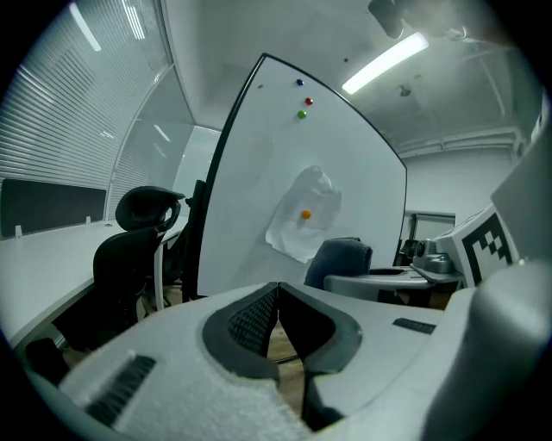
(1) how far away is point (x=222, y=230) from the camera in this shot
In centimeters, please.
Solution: about 31.7 centimeters
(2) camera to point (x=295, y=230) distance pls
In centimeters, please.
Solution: about 39.0 centimeters
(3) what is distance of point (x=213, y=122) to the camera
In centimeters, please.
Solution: about 182.6 centimeters
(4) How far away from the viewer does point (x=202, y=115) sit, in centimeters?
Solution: about 173.2 centimeters
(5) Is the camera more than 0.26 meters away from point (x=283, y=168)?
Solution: yes
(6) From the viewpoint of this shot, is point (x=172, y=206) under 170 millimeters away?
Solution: no
